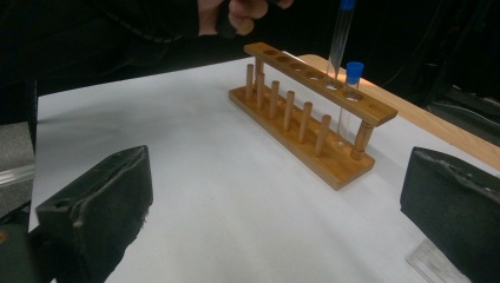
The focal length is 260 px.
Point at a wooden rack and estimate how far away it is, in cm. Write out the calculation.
Location: (339, 162)
Endpoints: (288, 147), (325, 74)
Apparent size = √((325 − 288)² + (147 − 74)²) = 82 px
True size ≈ 10.4 cm
Depth = focal length × true size / apparent size = 260 × 10.4 / 82 = 33.0 cm
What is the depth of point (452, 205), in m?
0.068
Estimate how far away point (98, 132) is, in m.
0.358
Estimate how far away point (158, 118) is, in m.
0.389
